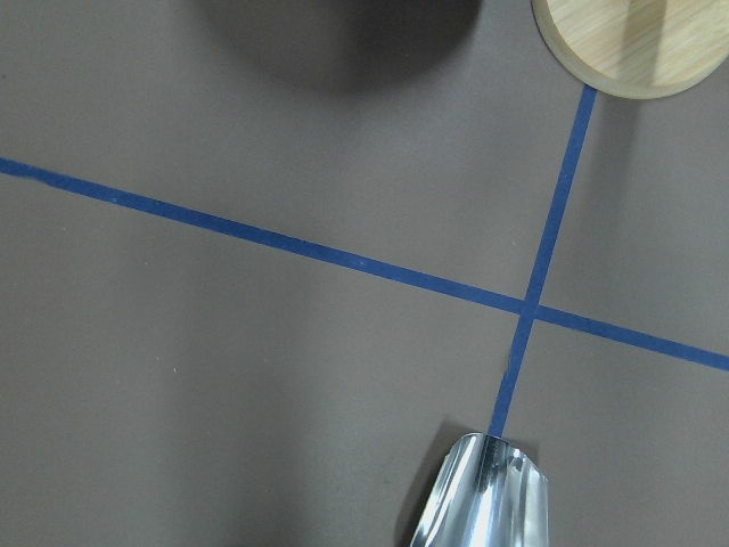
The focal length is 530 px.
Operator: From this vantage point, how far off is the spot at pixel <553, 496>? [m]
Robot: Close to 0.360m.
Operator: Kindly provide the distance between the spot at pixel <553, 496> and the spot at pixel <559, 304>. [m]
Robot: It's about 0.131m.
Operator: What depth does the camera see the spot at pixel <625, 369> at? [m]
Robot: Its depth is about 0.362m.
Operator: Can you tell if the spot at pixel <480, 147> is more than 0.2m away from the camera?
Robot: Yes.
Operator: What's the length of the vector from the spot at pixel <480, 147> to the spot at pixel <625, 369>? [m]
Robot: 0.182m
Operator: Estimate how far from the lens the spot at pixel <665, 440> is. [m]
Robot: Somewhere near 0.363m.
